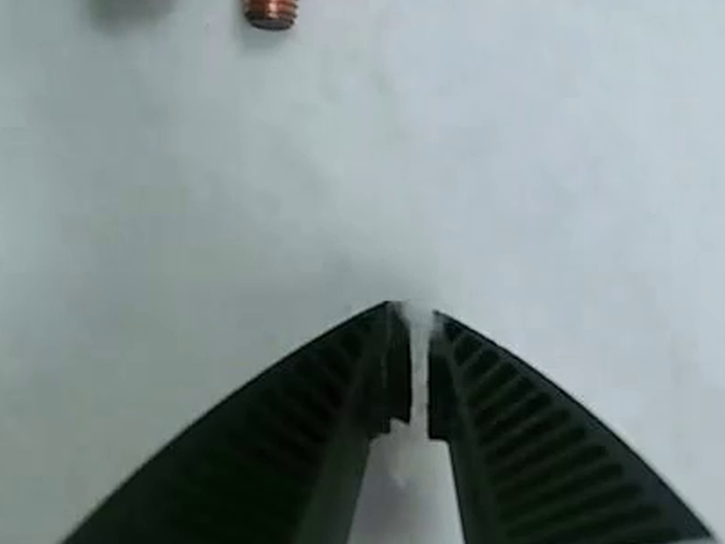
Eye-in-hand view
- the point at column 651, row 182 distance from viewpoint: 5.4 in
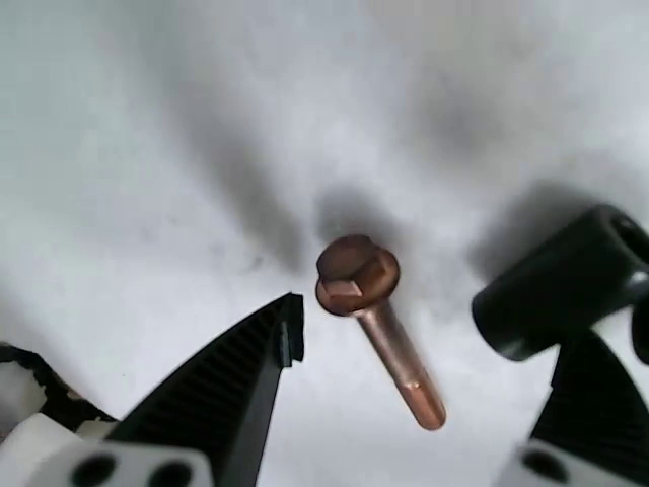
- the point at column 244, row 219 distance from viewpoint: 4.6 in
